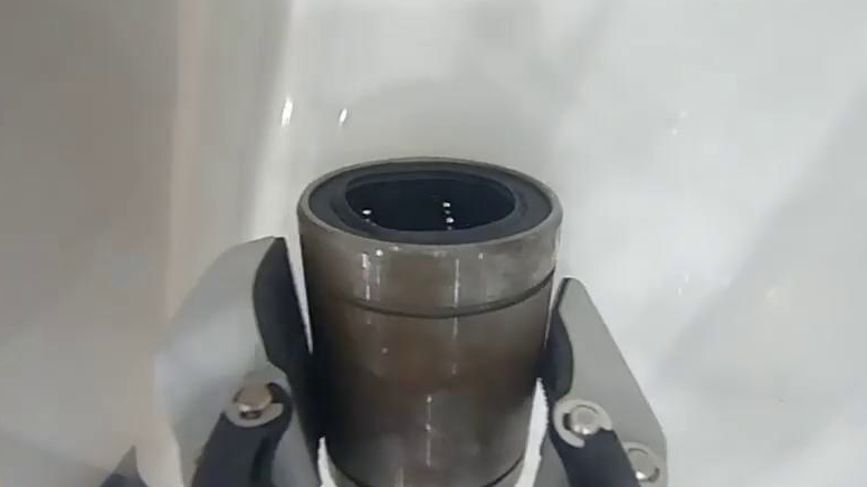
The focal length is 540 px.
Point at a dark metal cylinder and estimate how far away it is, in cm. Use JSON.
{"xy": [429, 265], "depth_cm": 8.9}
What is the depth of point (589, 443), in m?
0.085
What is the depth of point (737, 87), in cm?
10.9
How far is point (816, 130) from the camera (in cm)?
11.0
